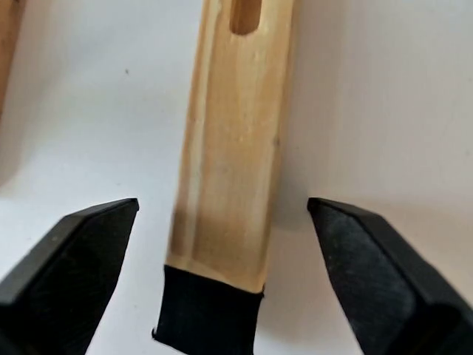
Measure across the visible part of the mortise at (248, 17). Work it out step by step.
Physical size ≈ 1.1 cm
Edges: (230, 16), (259, 18)
Apparent size = √((259 - 230)² + (18 - 16)²) = 29 px
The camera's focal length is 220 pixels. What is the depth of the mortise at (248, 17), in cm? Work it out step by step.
Depth = focal length × physical size / apparent size = 220 × 1.1 / 29 = 8.3 cm
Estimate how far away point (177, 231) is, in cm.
9.2
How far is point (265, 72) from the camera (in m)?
0.085
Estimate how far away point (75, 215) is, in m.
0.071
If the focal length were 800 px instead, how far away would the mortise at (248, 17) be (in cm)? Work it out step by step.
Depth = focal length × physical size / apparent size = 800 × 1.1 / 29 = 30.3 cm
